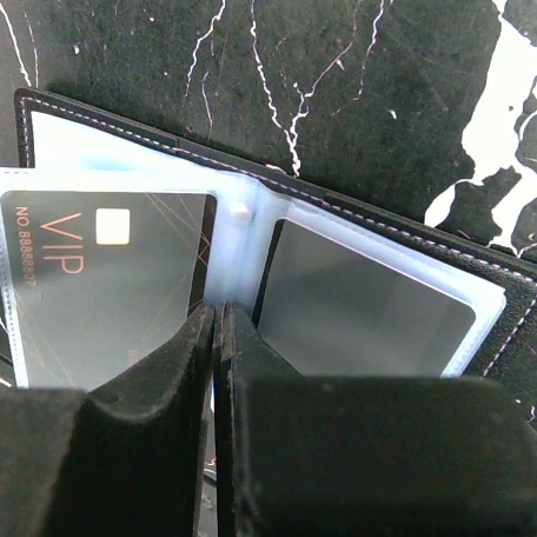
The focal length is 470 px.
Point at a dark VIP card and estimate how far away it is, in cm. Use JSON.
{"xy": [107, 265], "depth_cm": 12.7}
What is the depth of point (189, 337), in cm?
11.1
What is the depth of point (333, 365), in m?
0.131
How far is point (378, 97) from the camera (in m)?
0.105
